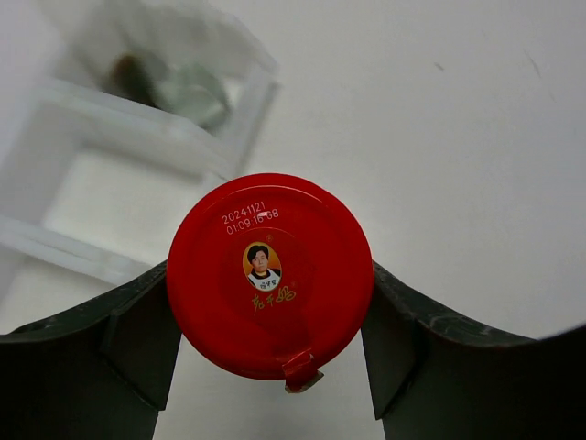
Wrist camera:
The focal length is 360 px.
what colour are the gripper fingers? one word black
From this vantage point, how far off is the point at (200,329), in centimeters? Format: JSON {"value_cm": 10.8}
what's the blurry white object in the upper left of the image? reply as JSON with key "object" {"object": "open white tray or bin with compartments"}
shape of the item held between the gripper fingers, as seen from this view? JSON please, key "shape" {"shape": "round"}
